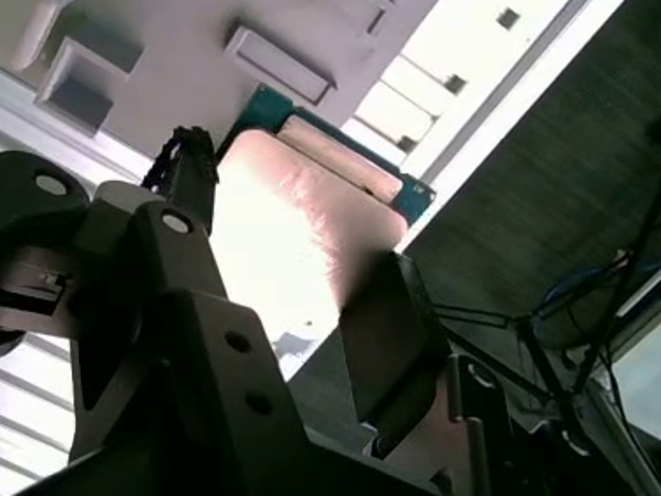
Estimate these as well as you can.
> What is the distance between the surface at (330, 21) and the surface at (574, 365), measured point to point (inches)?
roughly 51.8 inches
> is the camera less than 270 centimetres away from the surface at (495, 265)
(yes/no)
yes
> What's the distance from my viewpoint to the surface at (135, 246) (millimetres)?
roughly 104 millimetres
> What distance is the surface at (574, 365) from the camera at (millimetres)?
roughly 1507 millimetres
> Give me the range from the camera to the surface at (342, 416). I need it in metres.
roughly 1.623 metres
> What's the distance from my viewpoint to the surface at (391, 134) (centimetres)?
roughly 38.7 centimetres
